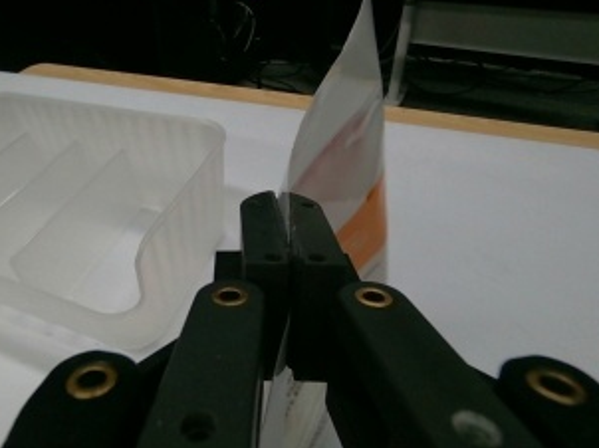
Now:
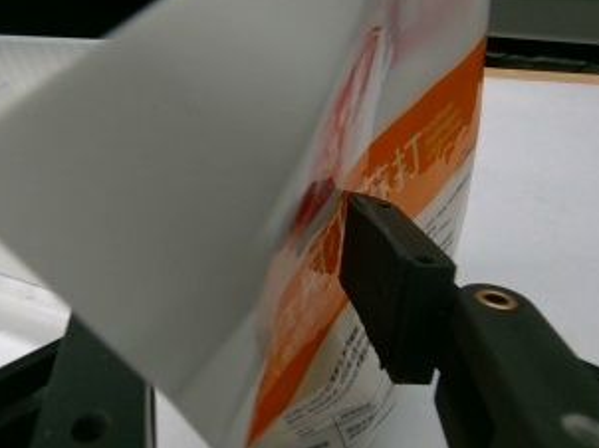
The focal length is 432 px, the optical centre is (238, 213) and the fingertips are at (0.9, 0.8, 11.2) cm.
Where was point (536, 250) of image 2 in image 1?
[474, 305]
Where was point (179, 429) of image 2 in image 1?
out of view
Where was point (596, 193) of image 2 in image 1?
[534, 252]
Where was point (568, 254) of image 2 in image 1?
[501, 310]
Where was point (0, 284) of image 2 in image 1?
[23, 320]
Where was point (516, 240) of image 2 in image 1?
[459, 295]
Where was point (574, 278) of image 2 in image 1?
[503, 332]
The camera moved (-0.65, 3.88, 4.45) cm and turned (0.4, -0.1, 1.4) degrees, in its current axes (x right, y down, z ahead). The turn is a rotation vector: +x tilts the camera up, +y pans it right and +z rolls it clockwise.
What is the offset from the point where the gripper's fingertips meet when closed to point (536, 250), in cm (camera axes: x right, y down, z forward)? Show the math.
Match in image 1: (474, 305)
Lens distortion: small
Without the rotation = (474, 305) rotated by (-0.4, 0.1, -1.4) degrees = (478, 302)
Parallax in x = 478 - 536 = -58 px
Pixels from centre = 478 - 238 = 240 px
Depth = (focal length * move right - pixels from centre * move ahead) / parallax = (432 * (-0.65) - 240 * 4.45) / (-58) = (-280.8 - 1068) / (-58) = -1348.8 / (-58) = 23.3 cm
Right of the camera: about 16.3 cm
Down from the camera: about 2.0 cm
From the fingertips = (right, down, depth) - fingertips = (16.3, 2.0, 23.3) - (0.9, 0.8, 11.2) = (15.4, 1.2, 12.1) cm
Between the fingers? no
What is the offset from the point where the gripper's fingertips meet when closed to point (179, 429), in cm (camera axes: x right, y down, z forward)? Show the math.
Match in image 1: out of view, so can't triangulate
Depth: about 17.9 cm
Right of the camera = (x - centre x) * depth / focal length = (179 - 238) * 17.9 / 432 = -2.4 cm
Down from the camera = (y - centre y) * depth / focal length = (429 - 213) * 17.9 / 432 = 8.9 cm
From the fingertips = (right, down, depth) - fingertips = (-2.4, 8.9, 17.9) - (0.9, 0.8, 11.2) = (-3.3, 8.1, 6.7) cm
Between the fingers? no
